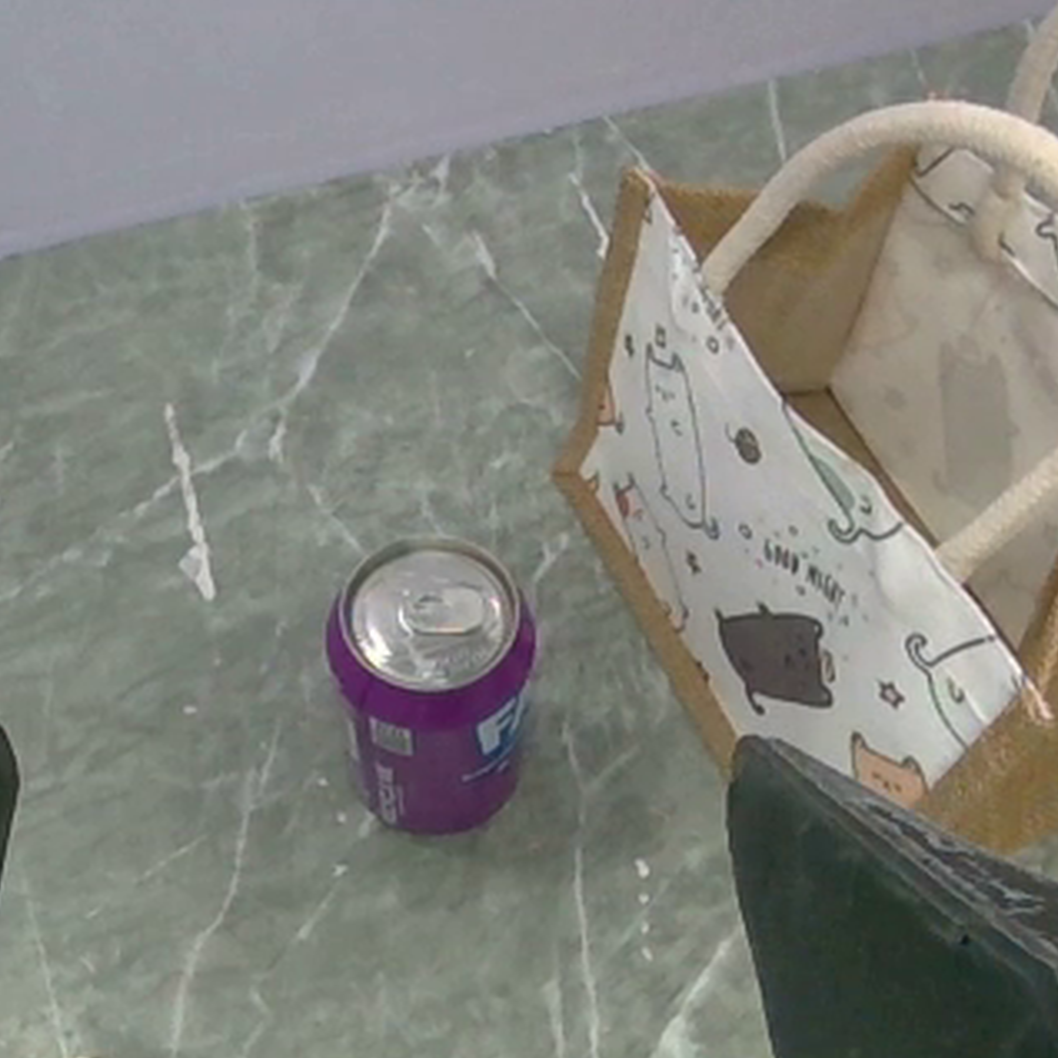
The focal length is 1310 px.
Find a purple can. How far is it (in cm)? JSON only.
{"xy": [430, 643], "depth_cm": 38.8}
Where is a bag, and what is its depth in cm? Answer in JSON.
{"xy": [963, 420], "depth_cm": 49.2}
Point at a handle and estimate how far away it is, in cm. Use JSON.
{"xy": [1016, 144], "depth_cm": 28.7}
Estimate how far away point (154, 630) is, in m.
0.528
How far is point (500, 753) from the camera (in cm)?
42.6
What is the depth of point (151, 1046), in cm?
44.5
